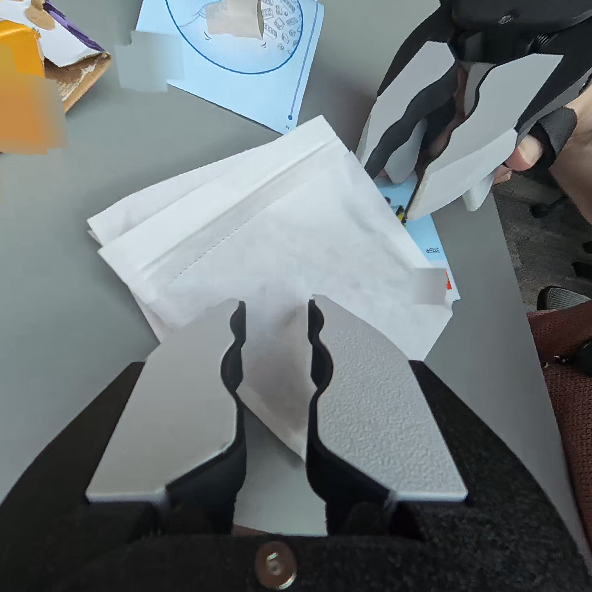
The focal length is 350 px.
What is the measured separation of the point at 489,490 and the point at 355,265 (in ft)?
0.434

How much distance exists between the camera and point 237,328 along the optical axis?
0.111 metres

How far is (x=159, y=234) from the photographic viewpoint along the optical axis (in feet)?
0.462

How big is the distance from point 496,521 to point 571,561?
0.034 ft

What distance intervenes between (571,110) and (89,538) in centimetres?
29.8

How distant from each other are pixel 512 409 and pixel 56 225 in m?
0.279

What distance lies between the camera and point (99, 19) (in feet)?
0.670

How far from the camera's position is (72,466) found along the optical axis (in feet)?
0.202

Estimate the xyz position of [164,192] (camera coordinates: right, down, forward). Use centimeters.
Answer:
(-5.7, -4.3, 15.1)

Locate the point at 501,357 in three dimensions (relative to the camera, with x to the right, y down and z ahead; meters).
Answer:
(0.140, 0.045, 0.245)

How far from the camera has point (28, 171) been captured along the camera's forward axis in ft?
0.508

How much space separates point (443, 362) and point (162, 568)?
207 mm

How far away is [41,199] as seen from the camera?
0.500 ft

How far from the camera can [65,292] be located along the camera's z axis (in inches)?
5.59

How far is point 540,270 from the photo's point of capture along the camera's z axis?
1.698 m

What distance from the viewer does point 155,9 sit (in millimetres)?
209

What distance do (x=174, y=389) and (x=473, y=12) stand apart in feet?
0.795

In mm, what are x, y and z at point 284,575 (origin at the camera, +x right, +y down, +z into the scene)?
(-2, 41, 47)
